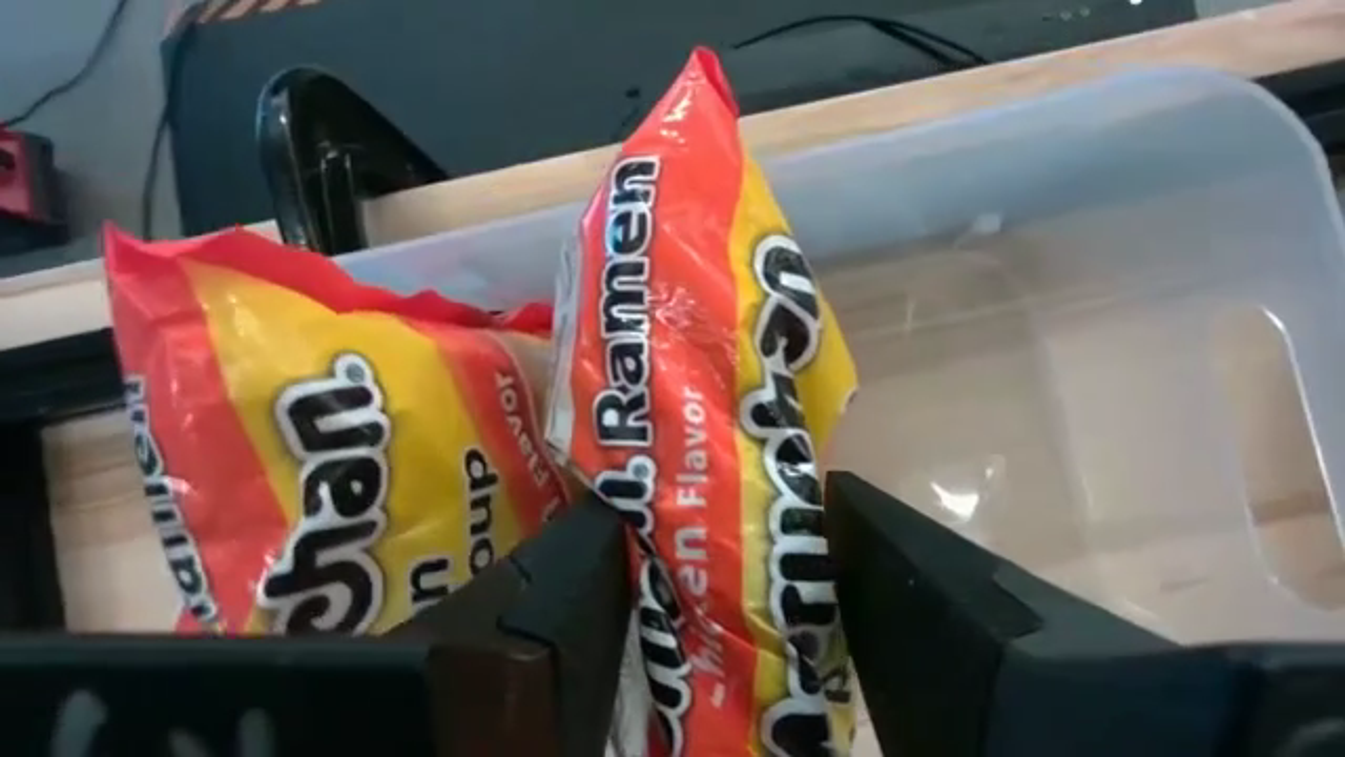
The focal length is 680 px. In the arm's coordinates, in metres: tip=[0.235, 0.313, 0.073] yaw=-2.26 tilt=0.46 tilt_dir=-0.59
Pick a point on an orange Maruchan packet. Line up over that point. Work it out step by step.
Orange Maruchan packet: pixel (705, 400)
Going straight down, the gripper lands at: (740, 503)
Gap right in the image ≈ -0.006 m
Gap up in the image ≈ 0.015 m
Image right, in the arm's axes = (cos(yaw), sin(yaw)) = (cos(-2.26), sin(-2.26)) = (-0.636, -0.772)
Image up, in the arm's axes = (-sin(yaw), cos(yaw)) = (0.772, -0.636)
Move = gap right · image right + gap up · image up = -0.006 · (-0.636, -0.772) + 0.015 · (0.772, -0.636) = (0.015, -0.005) m
Goal = tip + move = (0.235, 0.313) + (0.015, -0.005) = (0.250, 0.308) m
Distance to move = √(0.015² + (-0.005)²) = 0.016 m
Lined up before moving (within 0.02 m)? 0.016 < 0.02, so yes
